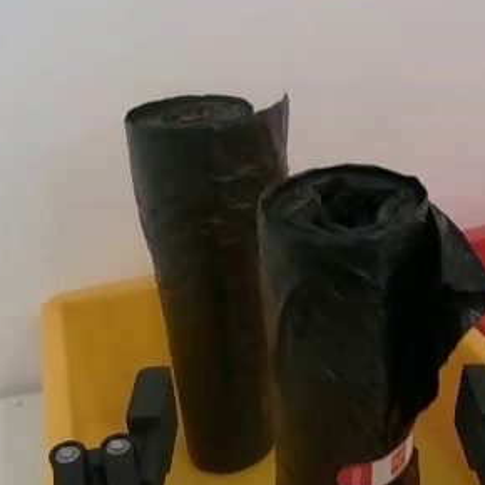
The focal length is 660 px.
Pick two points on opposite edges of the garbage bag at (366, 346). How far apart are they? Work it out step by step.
Actual span ≈ 4.9 cm
Edge pixels: (267, 350), (458, 344)
Apparent span = √((458 − 267)² + (350 − 344)²) = 191 px
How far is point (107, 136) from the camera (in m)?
0.317
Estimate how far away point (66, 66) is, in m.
0.294
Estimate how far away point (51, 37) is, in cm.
28.6
